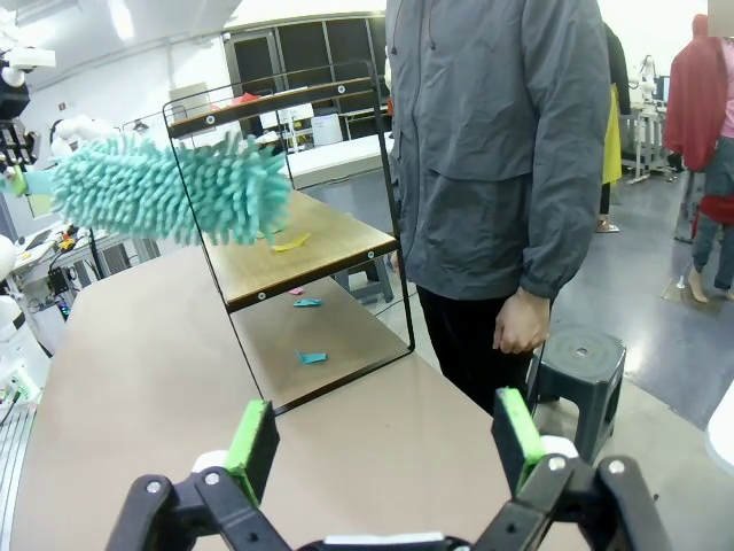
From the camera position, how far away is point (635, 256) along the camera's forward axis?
80.85 inches

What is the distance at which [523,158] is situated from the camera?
20.51 inches

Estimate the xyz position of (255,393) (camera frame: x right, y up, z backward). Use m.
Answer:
(-0.147, -0.141, -0.517)

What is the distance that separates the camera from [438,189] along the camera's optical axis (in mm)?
603

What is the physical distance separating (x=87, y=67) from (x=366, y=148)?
191.01 inches

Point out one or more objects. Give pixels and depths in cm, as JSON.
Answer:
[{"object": "grey stool", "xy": [579, 356], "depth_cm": 106.8}, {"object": "person", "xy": [505, 149], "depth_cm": 52.4}]

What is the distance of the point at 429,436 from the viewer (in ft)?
1.340

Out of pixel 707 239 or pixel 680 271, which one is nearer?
pixel 707 239

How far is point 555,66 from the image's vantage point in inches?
16.36

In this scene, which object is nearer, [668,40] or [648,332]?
[648,332]

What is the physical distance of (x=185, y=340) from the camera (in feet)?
2.158

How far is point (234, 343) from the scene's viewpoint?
0.626m

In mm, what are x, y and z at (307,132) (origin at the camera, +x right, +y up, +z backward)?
(-811, 2100, -5359)

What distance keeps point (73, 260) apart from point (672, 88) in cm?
321.8

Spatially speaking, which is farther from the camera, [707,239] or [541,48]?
[707,239]

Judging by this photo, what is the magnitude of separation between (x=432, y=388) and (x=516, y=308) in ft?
0.579

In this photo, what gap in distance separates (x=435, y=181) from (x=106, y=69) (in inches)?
234.68

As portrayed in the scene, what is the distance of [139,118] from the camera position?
471.3 cm
